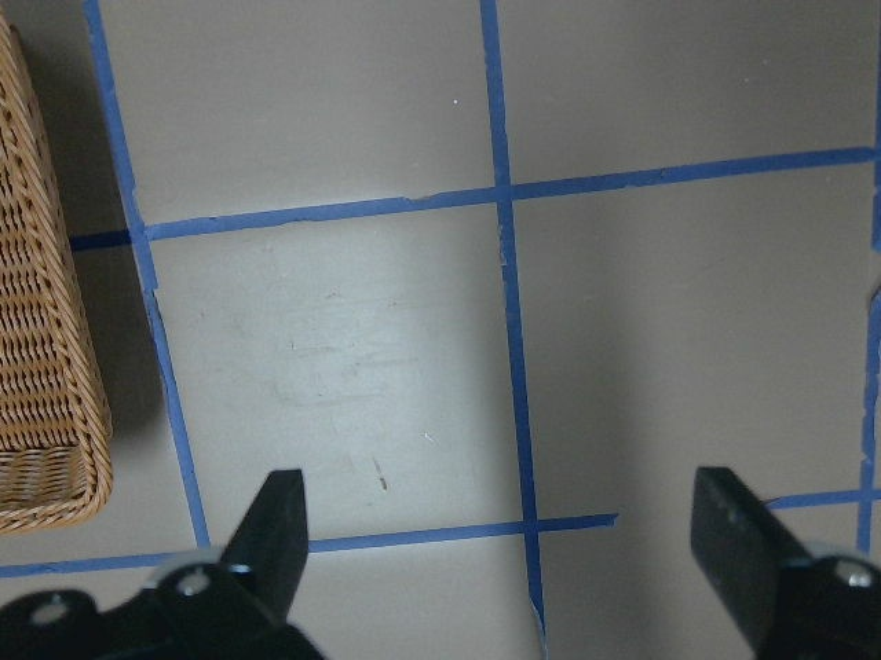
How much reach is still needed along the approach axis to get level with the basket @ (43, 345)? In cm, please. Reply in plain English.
About 25.3 centimeters along the axis.

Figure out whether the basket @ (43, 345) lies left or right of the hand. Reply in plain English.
I'm going with left.

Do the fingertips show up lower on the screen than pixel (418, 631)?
No.

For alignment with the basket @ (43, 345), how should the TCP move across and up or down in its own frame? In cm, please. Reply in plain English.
Move 28.3 centimeters left and 2.7 centimeters down.

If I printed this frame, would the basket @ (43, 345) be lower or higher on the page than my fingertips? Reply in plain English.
In the frame, the basket @ (43, 345) appears higher than the fingertips.

